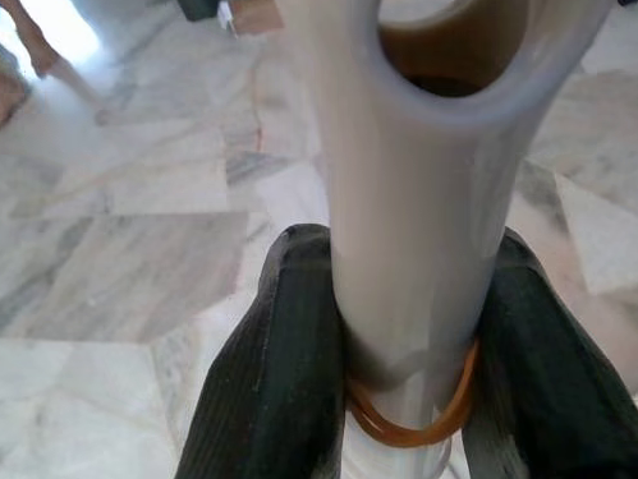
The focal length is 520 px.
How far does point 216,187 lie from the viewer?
118.6 cm

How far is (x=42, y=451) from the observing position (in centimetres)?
94.8

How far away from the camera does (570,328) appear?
0.217ft

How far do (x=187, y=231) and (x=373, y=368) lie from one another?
110.2 centimetres

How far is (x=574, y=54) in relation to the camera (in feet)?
0.194

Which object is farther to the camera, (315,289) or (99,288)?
(99,288)

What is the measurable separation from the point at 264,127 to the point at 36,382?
706 millimetres

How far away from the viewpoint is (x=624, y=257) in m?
0.850

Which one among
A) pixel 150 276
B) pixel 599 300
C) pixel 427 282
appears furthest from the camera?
pixel 150 276

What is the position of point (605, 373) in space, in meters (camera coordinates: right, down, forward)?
(0.035, 0.016, 0.062)

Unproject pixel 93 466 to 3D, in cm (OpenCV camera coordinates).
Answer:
(-37.1, 37.6, 90.7)

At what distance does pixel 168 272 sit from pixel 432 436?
3.474 ft

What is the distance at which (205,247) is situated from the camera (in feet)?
3.603

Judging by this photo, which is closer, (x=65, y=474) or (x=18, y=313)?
(x=65, y=474)

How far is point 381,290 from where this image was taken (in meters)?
0.062

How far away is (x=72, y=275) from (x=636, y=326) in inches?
43.04

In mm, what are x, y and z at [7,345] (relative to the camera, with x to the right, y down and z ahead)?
(-622, 211, 1097)

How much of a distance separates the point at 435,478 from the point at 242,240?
0.988 meters

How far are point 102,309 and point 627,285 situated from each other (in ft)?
3.198

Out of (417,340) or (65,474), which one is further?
(65,474)

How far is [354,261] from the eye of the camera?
0.202ft

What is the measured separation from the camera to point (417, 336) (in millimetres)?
66

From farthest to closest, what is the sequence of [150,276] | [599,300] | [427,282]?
[150,276]
[599,300]
[427,282]
